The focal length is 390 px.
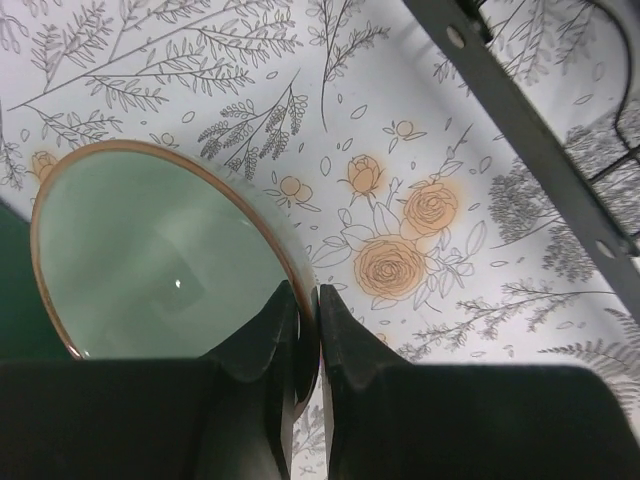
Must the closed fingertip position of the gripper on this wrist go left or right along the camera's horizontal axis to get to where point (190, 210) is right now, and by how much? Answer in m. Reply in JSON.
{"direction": "left", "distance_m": 0.045}

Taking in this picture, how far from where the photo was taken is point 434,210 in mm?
203

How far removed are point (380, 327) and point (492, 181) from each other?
10.3 centimetres

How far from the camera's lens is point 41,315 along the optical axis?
0.19 m

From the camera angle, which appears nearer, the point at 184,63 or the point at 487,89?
the point at 487,89

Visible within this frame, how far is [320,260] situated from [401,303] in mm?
54

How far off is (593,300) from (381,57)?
0.576ft

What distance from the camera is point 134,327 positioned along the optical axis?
166 millimetres

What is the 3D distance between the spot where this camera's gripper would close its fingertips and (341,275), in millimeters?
76

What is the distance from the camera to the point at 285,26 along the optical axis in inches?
6.86

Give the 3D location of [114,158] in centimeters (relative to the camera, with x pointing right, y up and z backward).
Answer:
(-6.6, 2.9, -13.1)

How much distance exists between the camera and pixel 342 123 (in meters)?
0.19

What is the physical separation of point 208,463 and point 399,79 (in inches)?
6.99

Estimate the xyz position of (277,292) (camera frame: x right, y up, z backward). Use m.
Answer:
(-0.011, -0.016, -0.130)

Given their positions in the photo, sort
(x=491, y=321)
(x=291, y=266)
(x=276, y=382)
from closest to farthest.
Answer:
(x=276, y=382), (x=291, y=266), (x=491, y=321)

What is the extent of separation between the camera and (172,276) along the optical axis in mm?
164

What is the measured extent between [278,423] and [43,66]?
209 mm

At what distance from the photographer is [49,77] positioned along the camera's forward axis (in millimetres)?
192

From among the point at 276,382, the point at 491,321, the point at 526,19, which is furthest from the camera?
the point at 491,321

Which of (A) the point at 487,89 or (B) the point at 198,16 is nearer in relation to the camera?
(A) the point at 487,89

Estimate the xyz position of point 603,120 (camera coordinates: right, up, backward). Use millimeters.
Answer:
(134, 57, -178)

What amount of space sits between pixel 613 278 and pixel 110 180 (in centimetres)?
20.4

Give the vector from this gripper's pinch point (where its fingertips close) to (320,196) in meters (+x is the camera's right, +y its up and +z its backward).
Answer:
(0.006, 0.043, -0.056)

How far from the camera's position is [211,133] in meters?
0.20

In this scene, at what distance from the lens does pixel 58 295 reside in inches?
6.00

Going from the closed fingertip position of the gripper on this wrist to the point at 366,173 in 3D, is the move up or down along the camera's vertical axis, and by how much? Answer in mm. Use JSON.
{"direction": "up", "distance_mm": 53}
